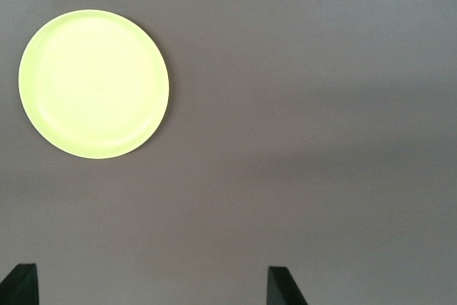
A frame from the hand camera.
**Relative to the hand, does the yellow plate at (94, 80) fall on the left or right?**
left

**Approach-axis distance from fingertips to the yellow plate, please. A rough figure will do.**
34 cm

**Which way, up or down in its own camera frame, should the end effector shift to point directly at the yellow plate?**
up

